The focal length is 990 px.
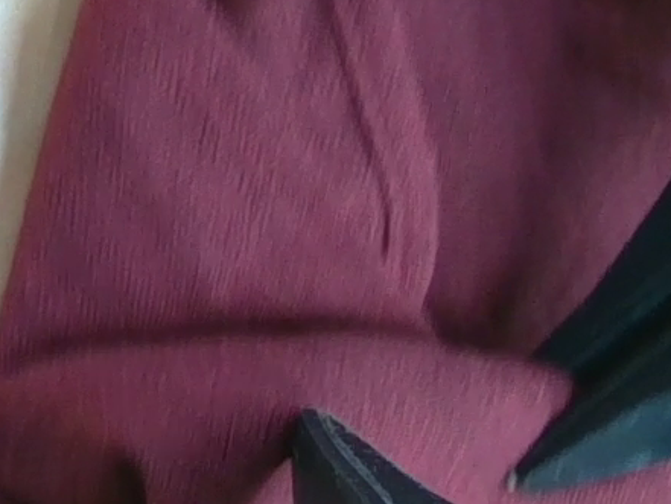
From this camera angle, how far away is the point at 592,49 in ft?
0.757

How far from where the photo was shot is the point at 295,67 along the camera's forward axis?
0.574 ft

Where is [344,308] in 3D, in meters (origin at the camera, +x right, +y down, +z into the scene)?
(0.001, 0.010, 0.182)

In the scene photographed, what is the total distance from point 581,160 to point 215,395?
0.363 ft

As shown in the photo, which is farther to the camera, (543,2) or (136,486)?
(543,2)

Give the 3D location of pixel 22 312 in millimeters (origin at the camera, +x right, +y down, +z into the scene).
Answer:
(-49, 9, 150)

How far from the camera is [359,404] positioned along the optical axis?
0.178 m

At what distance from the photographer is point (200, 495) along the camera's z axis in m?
0.155

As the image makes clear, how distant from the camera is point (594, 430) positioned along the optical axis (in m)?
0.202

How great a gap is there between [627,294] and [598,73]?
0.056 m

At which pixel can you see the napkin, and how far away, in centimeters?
(327, 145), 18.0 centimeters

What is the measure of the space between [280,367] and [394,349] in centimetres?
2.6

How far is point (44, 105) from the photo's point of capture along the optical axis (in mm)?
152

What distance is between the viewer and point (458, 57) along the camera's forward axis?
211 mm

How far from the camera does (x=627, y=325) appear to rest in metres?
0.201

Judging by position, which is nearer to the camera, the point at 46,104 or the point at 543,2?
the point at 46,104

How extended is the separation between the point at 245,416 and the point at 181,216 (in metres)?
0.034

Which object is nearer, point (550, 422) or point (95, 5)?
point (95, 5)
